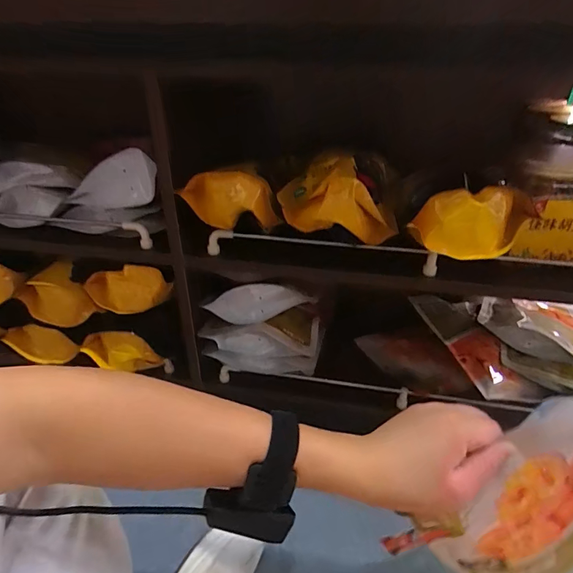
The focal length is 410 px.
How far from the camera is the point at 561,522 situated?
0.357 metres

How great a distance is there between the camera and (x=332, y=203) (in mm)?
407

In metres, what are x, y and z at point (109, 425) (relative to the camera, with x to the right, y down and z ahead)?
(-0.115, 0.091, 0.265)

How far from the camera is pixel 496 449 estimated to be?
1.034ft

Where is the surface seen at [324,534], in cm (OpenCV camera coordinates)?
(5.1, 33.4, 54.8)

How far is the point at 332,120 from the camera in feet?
1.910

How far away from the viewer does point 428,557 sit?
1.706 ft

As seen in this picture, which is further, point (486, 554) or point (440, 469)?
point (486, 554)

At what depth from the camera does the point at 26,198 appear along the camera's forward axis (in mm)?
572

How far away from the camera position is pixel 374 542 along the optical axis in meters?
0.539

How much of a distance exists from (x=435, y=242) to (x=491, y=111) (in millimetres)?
372

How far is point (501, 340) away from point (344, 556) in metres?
0.368

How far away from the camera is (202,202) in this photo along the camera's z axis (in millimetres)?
449

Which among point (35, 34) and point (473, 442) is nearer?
point (473, 442)

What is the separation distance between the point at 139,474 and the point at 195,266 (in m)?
0.283

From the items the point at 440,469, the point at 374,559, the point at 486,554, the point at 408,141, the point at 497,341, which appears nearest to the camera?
the point at 440,469

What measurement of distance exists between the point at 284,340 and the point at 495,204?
30.5cm

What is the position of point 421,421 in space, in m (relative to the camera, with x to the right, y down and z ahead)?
(0.107, 0.107, 0.324)

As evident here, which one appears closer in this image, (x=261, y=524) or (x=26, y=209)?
(x=261, y=524)

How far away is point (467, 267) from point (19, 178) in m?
0.575

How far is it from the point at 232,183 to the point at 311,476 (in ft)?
0.966

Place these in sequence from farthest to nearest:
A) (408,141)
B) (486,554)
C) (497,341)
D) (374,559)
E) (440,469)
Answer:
(408,141)
(497,341)
(374,559)
(486,554)
(440,469)

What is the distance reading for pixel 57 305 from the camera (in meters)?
0.565
